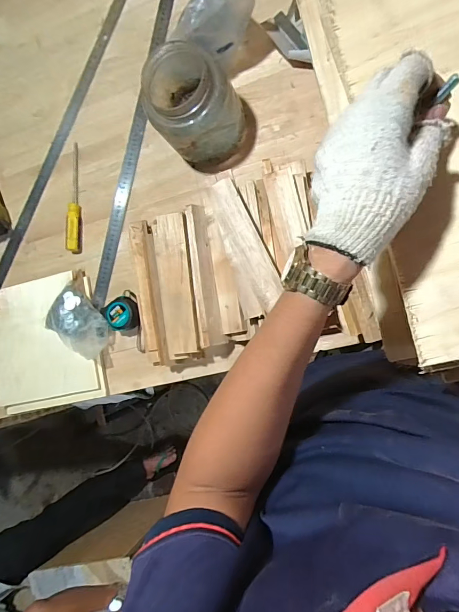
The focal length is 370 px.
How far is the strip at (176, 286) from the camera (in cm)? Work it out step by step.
Edges: (167, 213), (184, 358)
Physical size parallel to the image plane ~ 25.5 cm
Apparent size = sqrt((184 - 167)**2 + (358 - 213)**2) = 146 px
Depth = focal length * physical size / apparent size = 370 * 25.5 / 146 = 64.6 cm
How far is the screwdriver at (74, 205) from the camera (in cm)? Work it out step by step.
Edges: (73, 144), (73, 254)
Physical size parallel to the image plane ~ 21.9 cm
Apparent size = 254 - 144 = 110 px
Depth = focal length * physical size / apparent size = 370 * 21.9 / 110 = 73.7 cm
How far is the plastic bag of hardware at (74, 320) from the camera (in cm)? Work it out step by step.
Edges: (55, 298), (108, 345)
Physical size parallel to the image plane ~ 13.6 cm
Apparent size = sqrt((108 - 55)**2 + (345 - 298)**2) = 71 px
Depth = focal length * physical size / apparent size = 370 * 13.6 / 71 = 70.9 cm
